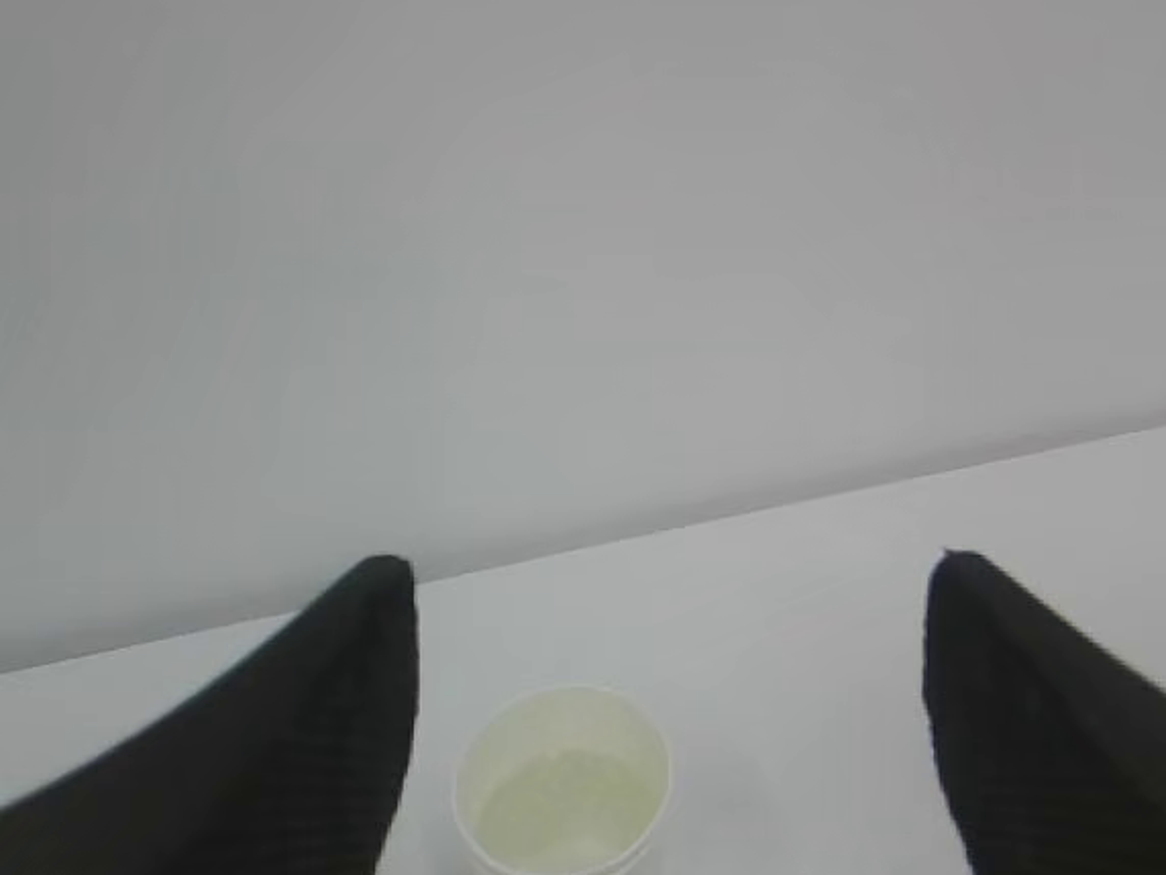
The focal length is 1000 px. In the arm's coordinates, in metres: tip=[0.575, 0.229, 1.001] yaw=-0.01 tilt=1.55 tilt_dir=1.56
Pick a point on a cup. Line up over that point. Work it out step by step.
Cup: at (565, 792)
Spot straight below the gripper: below the picture
Offset right in the picture: about -0.036 m
Offset up in the picture: about 0.176 m
Picture right, in the arm's axes = (cos(yaw), sin(yaw)) = (cos(-0.01), sin(-0.01)) = (1.000, -0.010)
Picture up, in the arm's axes = (-sin(yaw), cos(yaw)) = (0.010, 1.000)
Move = offset right * picture right + offset up * picture up = -0.036 * (1.000, -0.010) + 0.176 * (0.010, 1.000) = (-0.034, 0.176) m
New position = tip + move = (0.575, 0.229) + (-0.034, 0.176) = (0.541, 0.405) m
Distance to move = sqrt((-0.034)^2 + 0.176^2) = 0.179 m
Lined up to begin with (within 0.02 m)? 0.179 >= 0.02, so no
